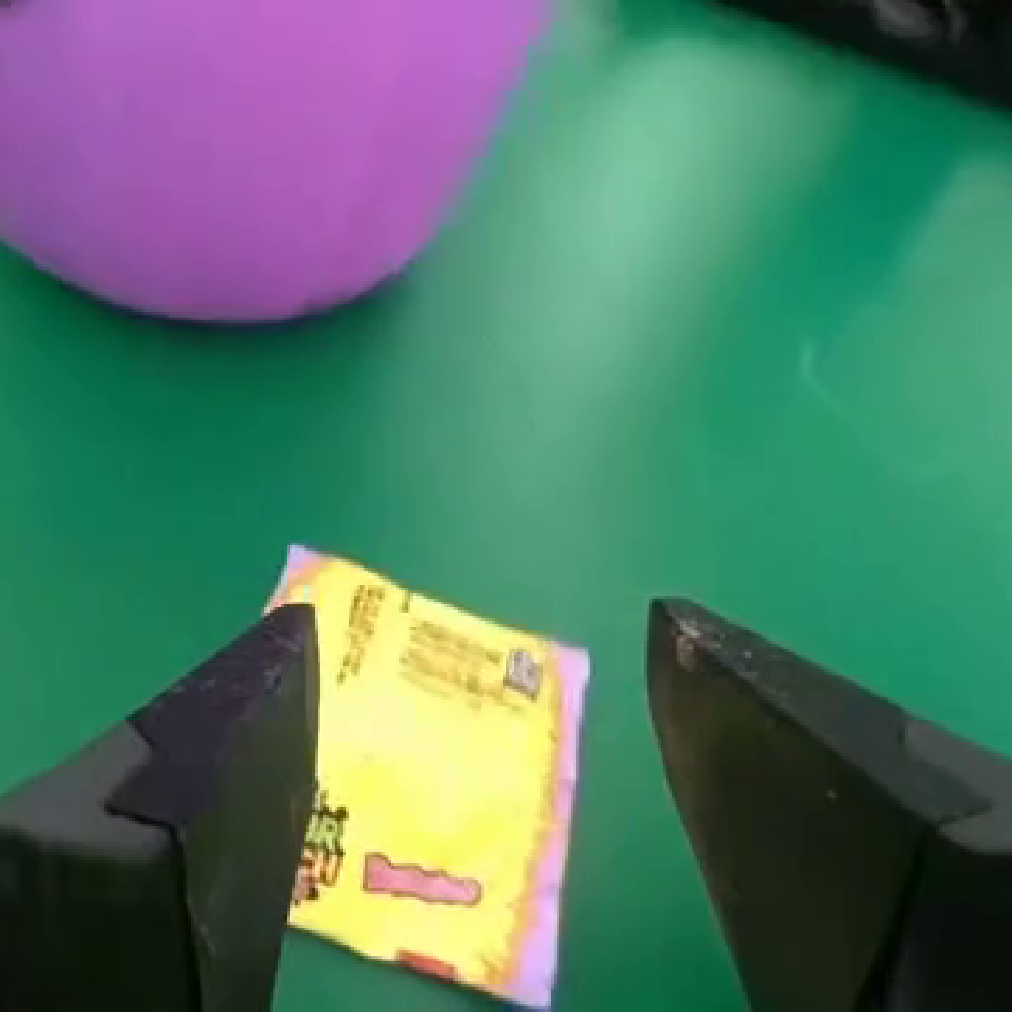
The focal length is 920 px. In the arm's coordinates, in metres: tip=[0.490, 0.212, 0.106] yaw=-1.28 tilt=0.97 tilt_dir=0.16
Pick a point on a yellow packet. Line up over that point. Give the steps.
Yellow packet: pixel (428, 760)
Spot straight below the gripper: (354, 849)
Gap right in the image: about 0.016 m
Gap up in the image: about 0.019 m
Image right, in the arm's axes = (cos(yaw), sin(yaw)) = (cos(-1.28), sin(-1.28)) = (0.287, -0.958)
Image up, in the arm's axes = (-sin(yaw), cos(yaw)) = (0.958, 0.287)
Move = gap right * image right + gap up * image up = 0.016 * (0.287, -0.958) + 0.019 * (0.958, 0.287) = (0.023, -0.010) m
New position = tip + move = (0.490, 0.212) + (0.023, -0.010) = (0.513, 0.202) m
Distance to move = sqrt(0.023^2 + (-0.010)^2) = 0.025 m
Lined up to begin with (within 0.02 m)? 0.025 >= 0.02, so no
